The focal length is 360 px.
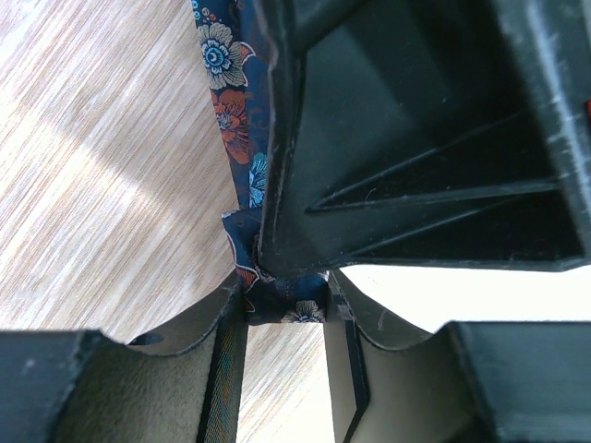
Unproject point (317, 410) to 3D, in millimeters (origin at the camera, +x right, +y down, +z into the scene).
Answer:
(10, 86, 167)

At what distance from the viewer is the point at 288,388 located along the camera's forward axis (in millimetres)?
163

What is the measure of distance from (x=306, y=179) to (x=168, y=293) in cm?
9.8

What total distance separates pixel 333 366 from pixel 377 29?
8.2 centimetres

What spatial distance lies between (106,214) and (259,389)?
0.323ft

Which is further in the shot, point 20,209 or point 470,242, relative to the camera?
point 20,209

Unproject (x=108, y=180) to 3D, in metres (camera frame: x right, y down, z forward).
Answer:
(-0.073, -0.017, 0.139)

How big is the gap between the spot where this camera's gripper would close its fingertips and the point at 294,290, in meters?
0.028

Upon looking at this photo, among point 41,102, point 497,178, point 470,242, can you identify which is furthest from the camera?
point 41,102

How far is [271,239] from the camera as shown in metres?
0.095

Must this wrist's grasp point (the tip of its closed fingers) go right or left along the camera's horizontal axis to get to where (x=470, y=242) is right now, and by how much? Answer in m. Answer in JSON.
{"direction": "right", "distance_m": 0.040}

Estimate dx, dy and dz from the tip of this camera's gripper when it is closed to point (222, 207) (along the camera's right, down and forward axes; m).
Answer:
(-0.027, -0.025, -0.002)

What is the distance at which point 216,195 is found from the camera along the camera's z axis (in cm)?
14.6

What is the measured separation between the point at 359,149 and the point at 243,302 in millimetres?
58

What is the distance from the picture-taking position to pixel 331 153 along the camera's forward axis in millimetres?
70

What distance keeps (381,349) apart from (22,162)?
0.145m

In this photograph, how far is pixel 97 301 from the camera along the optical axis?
5.70 inches

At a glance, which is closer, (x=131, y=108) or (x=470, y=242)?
(x=470, y=242)

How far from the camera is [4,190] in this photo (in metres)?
0.134

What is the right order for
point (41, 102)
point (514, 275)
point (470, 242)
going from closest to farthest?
point (470, 242), point (41, 102), point (514, 275)

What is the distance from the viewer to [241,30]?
131 millimetres

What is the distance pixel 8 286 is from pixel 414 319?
0.557ft

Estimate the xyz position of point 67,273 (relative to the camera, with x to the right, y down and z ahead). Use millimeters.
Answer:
(-90, 20, 142)

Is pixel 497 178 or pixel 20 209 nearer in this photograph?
pixel 497 178

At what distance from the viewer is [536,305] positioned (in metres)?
0.175

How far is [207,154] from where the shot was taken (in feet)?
0.470

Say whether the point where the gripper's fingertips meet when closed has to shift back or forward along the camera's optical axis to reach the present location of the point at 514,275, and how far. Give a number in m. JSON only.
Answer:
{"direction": "forward", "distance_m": 0.021}
